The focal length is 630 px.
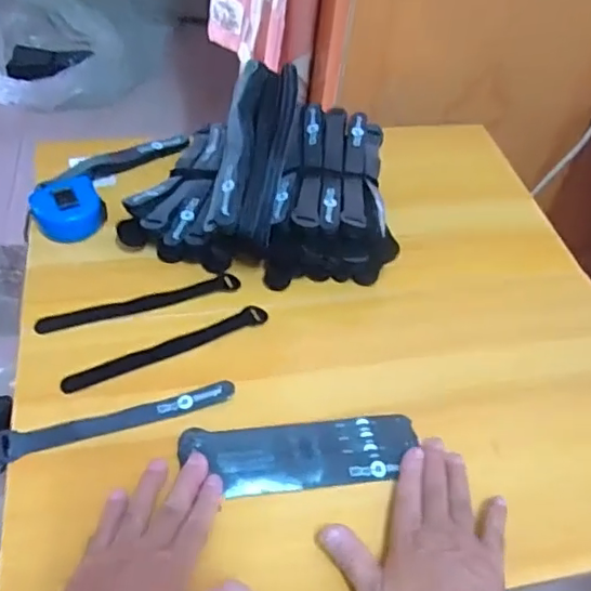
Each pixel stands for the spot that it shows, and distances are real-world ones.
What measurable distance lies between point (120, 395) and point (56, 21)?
5.637 ft

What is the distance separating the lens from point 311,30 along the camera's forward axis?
0.950 meters

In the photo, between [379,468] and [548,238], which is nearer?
[379,468]

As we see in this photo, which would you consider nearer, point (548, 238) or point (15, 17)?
point (548, 238)

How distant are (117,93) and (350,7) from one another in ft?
3.450

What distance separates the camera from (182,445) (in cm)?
51.8

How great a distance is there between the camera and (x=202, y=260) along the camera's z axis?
64.3cm

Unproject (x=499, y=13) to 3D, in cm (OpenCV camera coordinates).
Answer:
(27.6, -38.2, 85.0)

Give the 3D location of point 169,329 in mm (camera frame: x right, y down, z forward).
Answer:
(-123, 33, 615)

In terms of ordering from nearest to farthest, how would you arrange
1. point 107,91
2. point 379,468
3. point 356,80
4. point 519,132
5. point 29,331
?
point 379,468 < point 29,331 < point 356,80 < point 519,132 < point 107,91

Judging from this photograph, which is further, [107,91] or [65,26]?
[65,26]

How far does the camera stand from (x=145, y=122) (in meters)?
1.719

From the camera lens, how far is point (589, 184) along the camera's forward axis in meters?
1.018

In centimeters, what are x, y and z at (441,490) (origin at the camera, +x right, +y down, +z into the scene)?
(11.6, 15.5, 49.9)

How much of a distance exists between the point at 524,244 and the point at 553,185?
1.243ft

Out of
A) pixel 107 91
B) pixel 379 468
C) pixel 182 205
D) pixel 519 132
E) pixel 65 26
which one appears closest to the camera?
pixel 379 468

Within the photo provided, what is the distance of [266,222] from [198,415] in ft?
0.632

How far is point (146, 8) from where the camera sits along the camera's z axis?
1887 mm

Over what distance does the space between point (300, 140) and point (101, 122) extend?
1.170 metres

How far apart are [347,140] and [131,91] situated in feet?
3.850

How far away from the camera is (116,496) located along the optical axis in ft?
1.586

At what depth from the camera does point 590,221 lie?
40.95 inches

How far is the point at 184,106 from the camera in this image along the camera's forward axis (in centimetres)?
173.3
